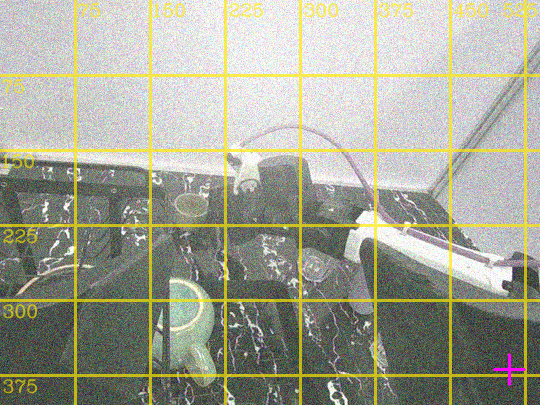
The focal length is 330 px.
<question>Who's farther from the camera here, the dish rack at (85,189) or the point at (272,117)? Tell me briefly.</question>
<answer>The point at (272,117), it's more distant.</answer>
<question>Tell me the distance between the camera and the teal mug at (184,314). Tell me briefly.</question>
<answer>Estimated at 39.6 cm.</answer>
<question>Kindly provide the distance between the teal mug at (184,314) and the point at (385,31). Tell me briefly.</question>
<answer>Just about 67.8 cm.</answer>
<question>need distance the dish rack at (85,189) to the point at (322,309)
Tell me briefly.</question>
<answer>Estimated: 43.4 cm.</answer>
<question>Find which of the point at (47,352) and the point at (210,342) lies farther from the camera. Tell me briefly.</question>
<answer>The point at (210,342) sits farther back.</answer>
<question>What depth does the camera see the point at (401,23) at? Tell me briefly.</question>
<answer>About 68.8 cm from the camera.</answer>
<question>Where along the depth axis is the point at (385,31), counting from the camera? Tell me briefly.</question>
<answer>69.3 cm, roughly.</answer>
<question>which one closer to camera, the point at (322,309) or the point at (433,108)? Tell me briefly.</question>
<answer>The point at (322,309).</answer>
